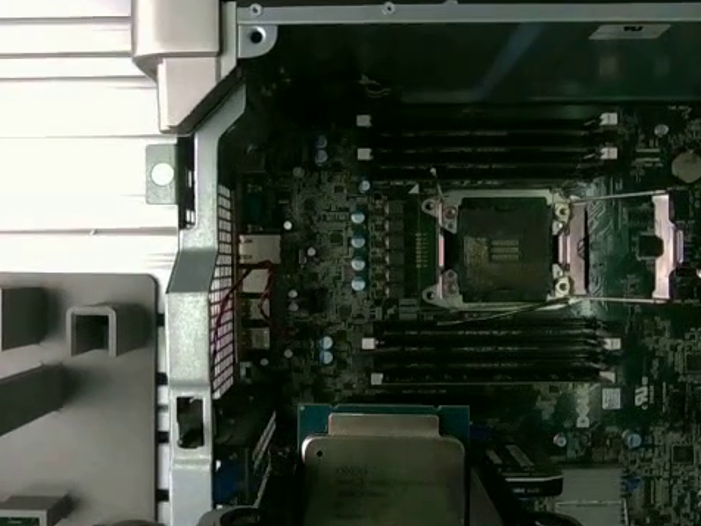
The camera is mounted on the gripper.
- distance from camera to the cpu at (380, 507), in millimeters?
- Approx. 150 millimeters.
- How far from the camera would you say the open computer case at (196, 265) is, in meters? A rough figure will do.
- Approx. 0.23 meters.
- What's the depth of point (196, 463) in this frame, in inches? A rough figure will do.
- Approx. 9 inches.
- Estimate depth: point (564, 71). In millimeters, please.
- Approx. 302 millimeters.
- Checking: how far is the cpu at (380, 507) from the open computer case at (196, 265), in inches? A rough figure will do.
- Approx. 5 inches.
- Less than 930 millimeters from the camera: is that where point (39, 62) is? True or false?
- True.
